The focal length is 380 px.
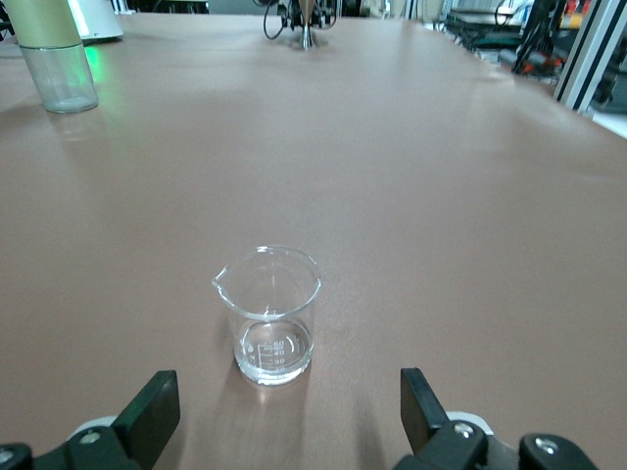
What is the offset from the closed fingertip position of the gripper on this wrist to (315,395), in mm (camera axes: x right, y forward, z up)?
(11, 34, -23)

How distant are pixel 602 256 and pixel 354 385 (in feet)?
0.791

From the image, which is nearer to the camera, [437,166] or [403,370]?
[403,370]

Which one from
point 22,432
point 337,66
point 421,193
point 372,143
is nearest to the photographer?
point 22,432

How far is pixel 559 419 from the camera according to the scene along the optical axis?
0.190m

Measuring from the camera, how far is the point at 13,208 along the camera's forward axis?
1.089 ft

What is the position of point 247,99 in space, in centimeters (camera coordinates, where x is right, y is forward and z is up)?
(-11.1, 61.3, 22.2)

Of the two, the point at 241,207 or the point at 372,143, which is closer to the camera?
the point at 241,207

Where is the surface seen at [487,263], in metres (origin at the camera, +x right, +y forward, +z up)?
(0.131, 0.289, -0.021)

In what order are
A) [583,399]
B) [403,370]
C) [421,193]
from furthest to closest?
[421,193] > [583,399] > [403,370]

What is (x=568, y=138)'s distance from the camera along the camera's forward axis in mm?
510

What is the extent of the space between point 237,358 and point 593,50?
0.653m

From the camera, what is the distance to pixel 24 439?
17.4 cm

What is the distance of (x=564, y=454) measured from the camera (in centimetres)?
9.2

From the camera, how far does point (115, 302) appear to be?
9.63 inches

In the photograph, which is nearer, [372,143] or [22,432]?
[22,432]

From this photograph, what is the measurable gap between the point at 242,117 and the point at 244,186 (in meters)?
0.212

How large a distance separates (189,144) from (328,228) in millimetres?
239

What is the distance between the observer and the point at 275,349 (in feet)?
0.642

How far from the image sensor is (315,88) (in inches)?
26.85

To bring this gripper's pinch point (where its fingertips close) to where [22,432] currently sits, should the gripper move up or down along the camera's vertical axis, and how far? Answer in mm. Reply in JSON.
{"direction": "down", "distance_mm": 32}

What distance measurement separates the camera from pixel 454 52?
1035 millimetres

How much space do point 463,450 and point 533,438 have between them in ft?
0.067

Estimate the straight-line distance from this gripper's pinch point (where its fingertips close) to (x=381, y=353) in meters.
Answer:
0.074

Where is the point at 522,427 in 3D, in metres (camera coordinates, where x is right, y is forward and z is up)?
(0.102, 0.186, -0.095)

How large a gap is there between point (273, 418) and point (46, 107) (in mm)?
570

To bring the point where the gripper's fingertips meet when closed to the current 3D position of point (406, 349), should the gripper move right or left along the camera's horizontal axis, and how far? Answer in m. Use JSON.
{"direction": "right", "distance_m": 0.064}
